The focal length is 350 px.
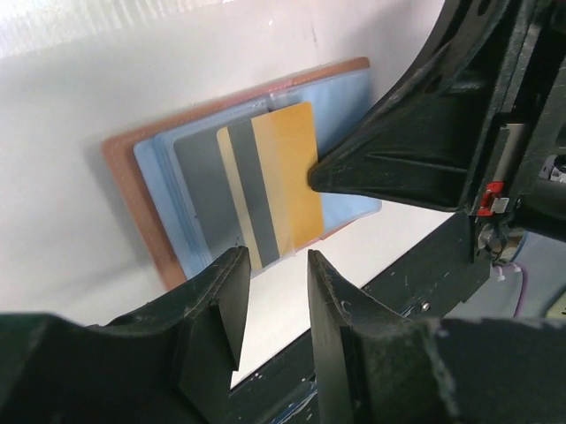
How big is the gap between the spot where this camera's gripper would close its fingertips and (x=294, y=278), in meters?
0.094

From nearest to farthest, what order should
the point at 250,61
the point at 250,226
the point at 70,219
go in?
the point at 70,219 < the point at 250,61 < the point at 250,226

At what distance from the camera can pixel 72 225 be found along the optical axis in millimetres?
152

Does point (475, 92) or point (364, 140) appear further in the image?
point (364, 140)

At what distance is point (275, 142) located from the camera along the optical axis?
0.187 m

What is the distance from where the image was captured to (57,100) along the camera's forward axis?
13.4cm

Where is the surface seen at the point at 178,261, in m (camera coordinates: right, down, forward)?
(-0.056, 0.026, 0.182)

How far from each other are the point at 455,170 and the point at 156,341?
16.3 centimetres

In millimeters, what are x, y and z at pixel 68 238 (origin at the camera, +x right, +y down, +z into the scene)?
(-96, 12, 152)

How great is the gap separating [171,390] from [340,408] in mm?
32

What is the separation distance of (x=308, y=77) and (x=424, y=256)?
0.212m

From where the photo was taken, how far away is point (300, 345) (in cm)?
26.3

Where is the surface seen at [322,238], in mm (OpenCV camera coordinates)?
(25, 19, 239)

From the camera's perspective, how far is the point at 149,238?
170 millimetres

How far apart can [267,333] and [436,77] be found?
0.612 ft

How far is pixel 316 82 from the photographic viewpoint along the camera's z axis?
19.6 cm

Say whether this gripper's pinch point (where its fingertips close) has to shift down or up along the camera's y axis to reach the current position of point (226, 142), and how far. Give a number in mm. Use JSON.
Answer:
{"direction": "up", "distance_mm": 51}

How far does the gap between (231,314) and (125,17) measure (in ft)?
0.404

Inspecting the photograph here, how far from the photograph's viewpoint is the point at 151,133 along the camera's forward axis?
0.156 metres

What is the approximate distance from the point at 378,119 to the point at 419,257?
0.611 feet

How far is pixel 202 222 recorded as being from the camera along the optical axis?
179mm

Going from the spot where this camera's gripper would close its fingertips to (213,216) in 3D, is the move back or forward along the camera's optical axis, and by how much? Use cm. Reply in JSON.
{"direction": "forward", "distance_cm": 3.2}

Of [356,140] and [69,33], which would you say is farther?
[356,140]

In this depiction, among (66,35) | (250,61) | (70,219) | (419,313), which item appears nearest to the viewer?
(66,35)

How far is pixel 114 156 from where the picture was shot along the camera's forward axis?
0.151m

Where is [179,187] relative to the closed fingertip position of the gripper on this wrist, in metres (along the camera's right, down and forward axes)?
(-0.047, -0.028, 0.018)

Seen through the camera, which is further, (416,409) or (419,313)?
(419,313)
